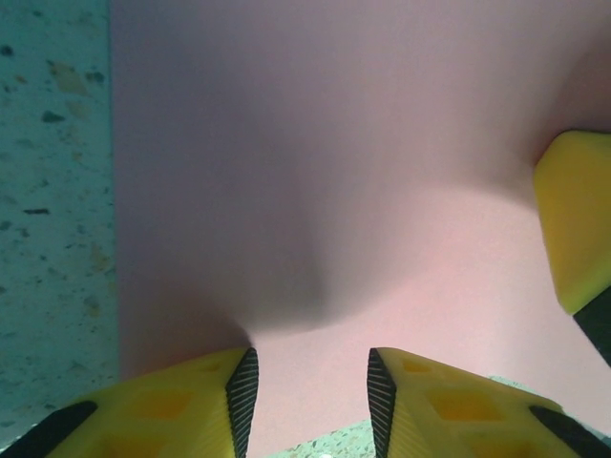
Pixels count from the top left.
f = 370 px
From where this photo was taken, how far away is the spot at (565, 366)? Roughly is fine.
~8 inches

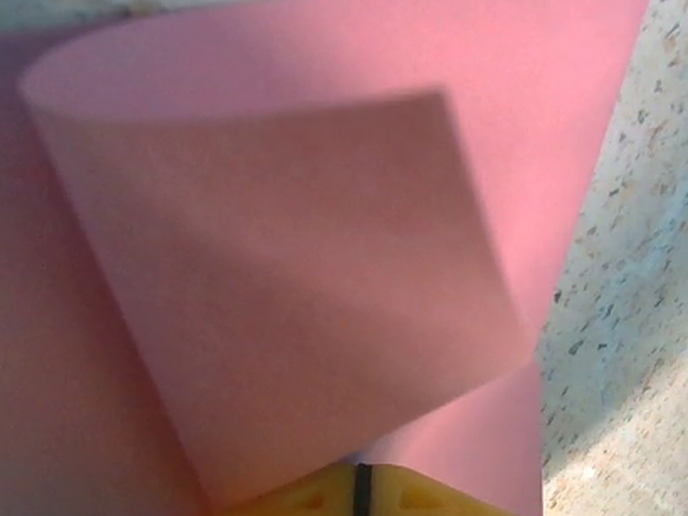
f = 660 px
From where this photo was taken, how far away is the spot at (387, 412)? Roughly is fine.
~3 inches

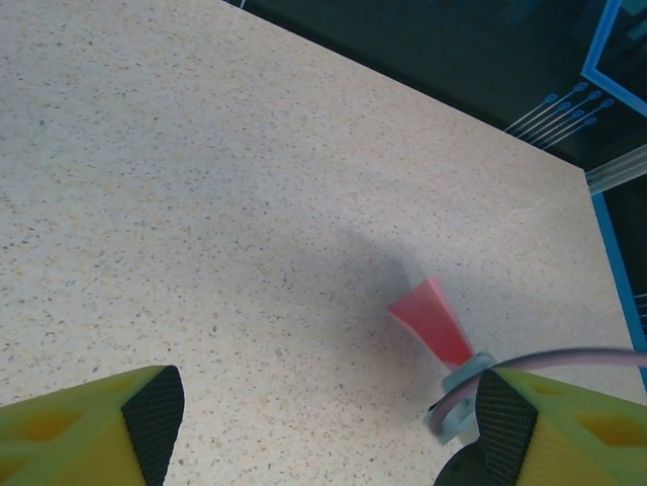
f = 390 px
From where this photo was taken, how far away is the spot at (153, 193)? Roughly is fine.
~14 inches

